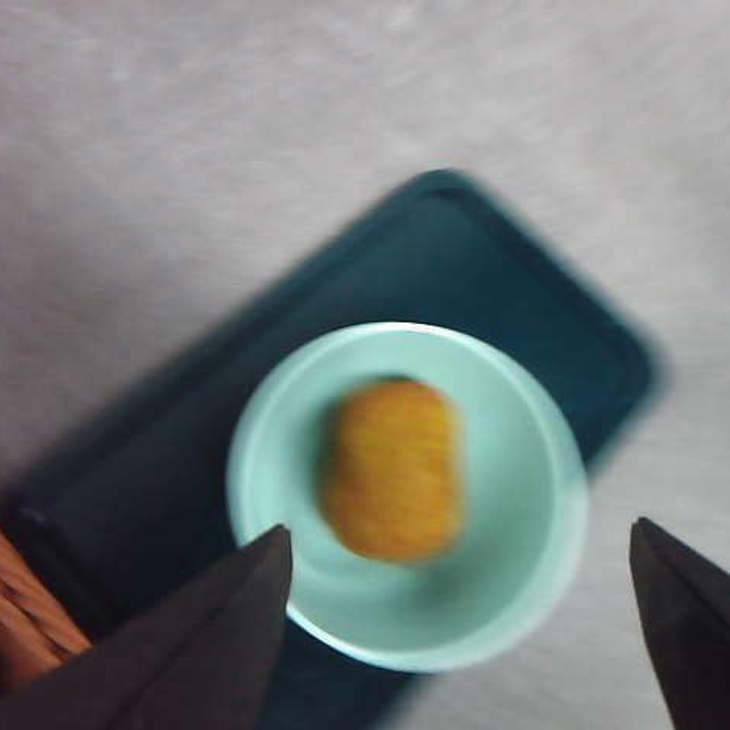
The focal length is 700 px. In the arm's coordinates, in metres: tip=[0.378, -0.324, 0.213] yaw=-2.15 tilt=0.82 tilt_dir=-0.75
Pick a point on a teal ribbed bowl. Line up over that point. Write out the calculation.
Teal ribbed bowl: at (516, 605)
Spot straight below the gripper: (391, 639)
Offset right in the image: about 0.041 m
Offset up in the image: about 0.008 m
Image right, in the arm's axes = (cos(yaw), sin(yaw)) = (cos(-2.15), sin(-2.15)) = (-0.547, -0.837)
Image up, in the arm's axes = (-sin(yaw), cos(yaw)) = (0.837, -0.547)
Move = offset right * image right + offset up * image up = 0.041 * (-0.547, -0.837) + 0.008 * (0.837, -0.547) = (-0.016, -0.039) m
New position = tip + move = (0.378, -0.324) + (-0.016, -0.039) = (0.362, -0.363) m
Distance to move = sqrt((-0.016)^2 + (-0.039)^2) = 0.042 m
Lined up already (within 0.02 m)? 0.042 >= 0.02, so no
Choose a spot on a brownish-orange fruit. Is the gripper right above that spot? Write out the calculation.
Brownish-orange fruit: at (391, 467)
Spot straight below the gripper: (391, 639)
Offset right in the image: about -0.006 m
Offset up in the image: about 0.057 m
Image right, in the arm's axes = (cos(yaw), sin(yaw)) = (cos(-2.15), sin(-2.15)) = (-0.547, -0.837)
Image up, in the arm's axes = (-sin(yaw), cos(yaw)) = (0.837, -0.547)
Move = offset right * image right + offset up * image up = -0.006 * (-0.547, -0.837) + 0.057 * (0.837, -0.547) = (0.051, -0.026) m
New position = tip + move = (0.378, -0.324) + (0.051, -0.026) = (0.429, -0.350) m
Distance to move = sqrt(0.051^2 + (-0.026)^2) = 0.057 m
Lined up (within 0.02 m)? 0.057 >= 0.02, so no
